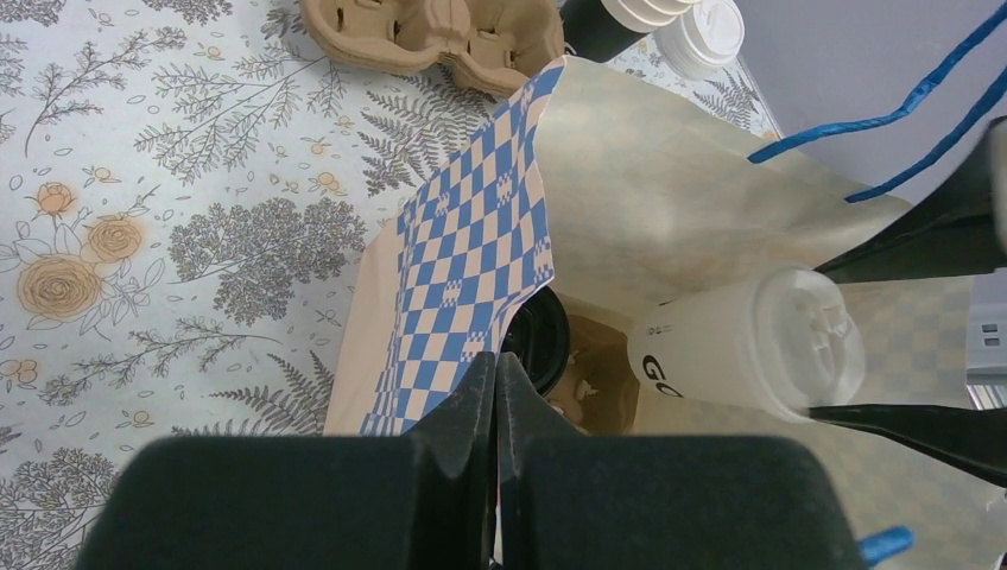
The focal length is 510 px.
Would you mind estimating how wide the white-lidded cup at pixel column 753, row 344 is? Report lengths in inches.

2.6

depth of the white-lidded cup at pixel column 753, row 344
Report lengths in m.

0.255

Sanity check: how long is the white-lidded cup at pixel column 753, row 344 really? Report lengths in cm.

12.2

